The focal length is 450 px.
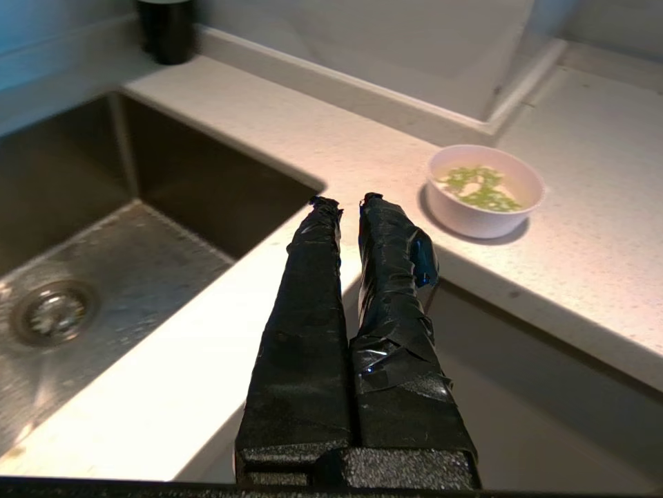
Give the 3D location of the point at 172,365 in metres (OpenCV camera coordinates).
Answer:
(-0.119, 0.087, 0.328)

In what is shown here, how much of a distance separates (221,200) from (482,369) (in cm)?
40.8

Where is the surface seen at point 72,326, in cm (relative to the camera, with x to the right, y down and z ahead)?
(-35.0, 10.5, 58.1)

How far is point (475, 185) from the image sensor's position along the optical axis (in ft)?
1.636

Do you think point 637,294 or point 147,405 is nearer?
point 147,405

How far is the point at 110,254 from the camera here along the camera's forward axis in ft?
2.212

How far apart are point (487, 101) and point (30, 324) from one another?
2.127 feet

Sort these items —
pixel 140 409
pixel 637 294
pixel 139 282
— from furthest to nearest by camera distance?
pixel 139 282, pixel 637 294, pixel 140 409

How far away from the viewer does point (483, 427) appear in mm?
611

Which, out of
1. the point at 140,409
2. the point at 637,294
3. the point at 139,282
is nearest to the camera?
the point at 140,409

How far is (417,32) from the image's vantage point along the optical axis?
0.545m

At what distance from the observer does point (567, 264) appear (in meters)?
0.468

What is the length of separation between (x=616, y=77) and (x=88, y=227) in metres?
0.912

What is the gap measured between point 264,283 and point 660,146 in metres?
0.594

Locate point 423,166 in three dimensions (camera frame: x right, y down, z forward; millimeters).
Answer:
(110, -101, 562)

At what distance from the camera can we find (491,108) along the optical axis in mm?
551

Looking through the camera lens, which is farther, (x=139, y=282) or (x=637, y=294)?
(x=139, y=282)

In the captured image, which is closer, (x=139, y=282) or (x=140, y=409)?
(x=140, y=409)

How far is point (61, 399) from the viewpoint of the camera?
512 mm

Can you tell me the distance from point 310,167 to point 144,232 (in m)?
0.337

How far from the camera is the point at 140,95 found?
2.066 ft

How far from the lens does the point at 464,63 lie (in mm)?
537

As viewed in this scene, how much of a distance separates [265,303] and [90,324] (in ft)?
1.135
